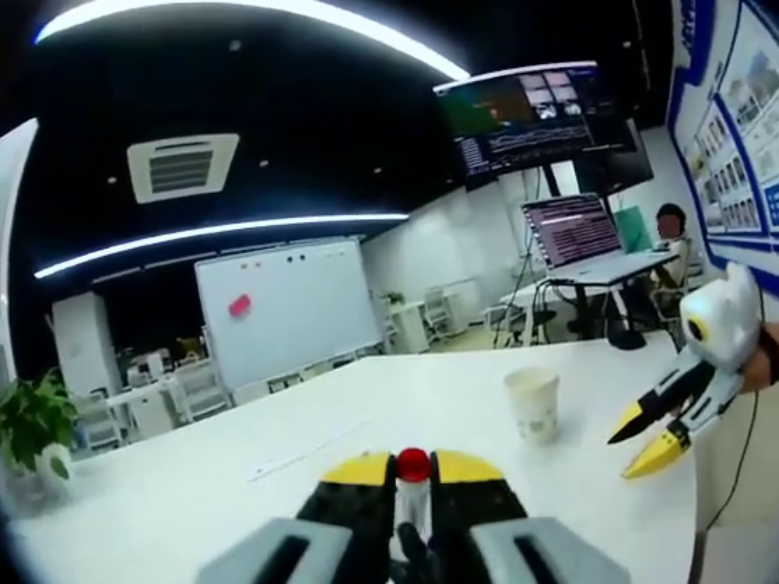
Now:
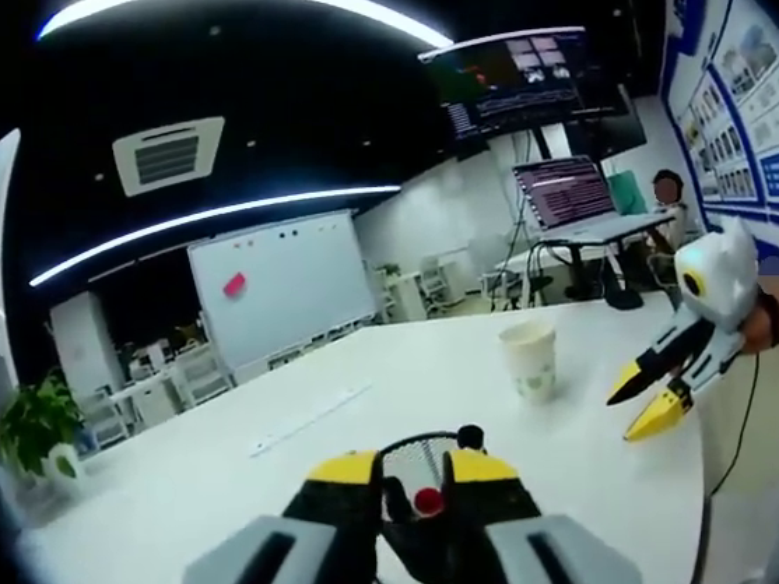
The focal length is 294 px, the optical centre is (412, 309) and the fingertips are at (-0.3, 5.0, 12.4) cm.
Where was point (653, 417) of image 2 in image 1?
[652, 456]
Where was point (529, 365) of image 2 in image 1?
[532, 409]
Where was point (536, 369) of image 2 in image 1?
[538, 413]
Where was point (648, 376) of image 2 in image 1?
[648, 416]
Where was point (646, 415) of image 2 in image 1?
[645, 455]
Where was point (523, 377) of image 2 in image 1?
[526, 421]
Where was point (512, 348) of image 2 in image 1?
[516, 393]
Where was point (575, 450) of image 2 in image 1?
[574, 489]
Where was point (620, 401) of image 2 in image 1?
[620, 441]
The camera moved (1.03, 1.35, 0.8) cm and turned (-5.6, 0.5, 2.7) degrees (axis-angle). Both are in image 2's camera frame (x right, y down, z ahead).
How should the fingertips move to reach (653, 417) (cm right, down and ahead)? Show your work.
Match in image 1: (652, 456)
Lens distortion: too large to triangulate
Depth ≈ 15.9 cm
Right of the camera ≈ 18.8 cm
Down from the camera ≈ 8.4 cm
Offset = (right, down, depth) - fingertips = (18.8, 8.4, 15.9) - (-0.3, 5.0, 12.4) = (19.1, 3.4, 3.5) cm
Would closing now pinch that exact spot? no
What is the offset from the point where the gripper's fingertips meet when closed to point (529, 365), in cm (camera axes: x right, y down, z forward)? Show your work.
Match in image 1: (532, 409)
Lens distortion: too large to triangulate
Depth ≈ 32.6 cm
Right of the camera ≈ 13.9 cm
Down from the camera ≈ 6.7 cm
Offset = (right, down, depth) - fingertips = (13.9, 6.7, 32.6) - (-0.3, 5.0, 12.4) = (14.2, 1.7, 20.2) cm
Would closing now pinch that exact spot? no
